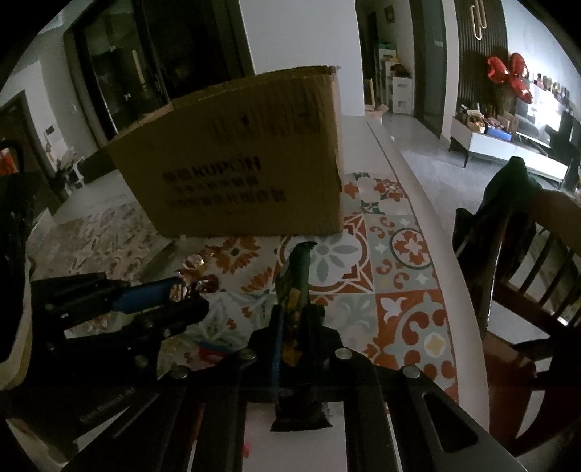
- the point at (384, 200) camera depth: 9.9 in
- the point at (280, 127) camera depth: 5.5 in
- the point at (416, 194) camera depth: 9.8 in
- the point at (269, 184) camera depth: 7.1 in
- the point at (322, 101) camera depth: 4.8 in
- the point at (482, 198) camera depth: 49.9 in
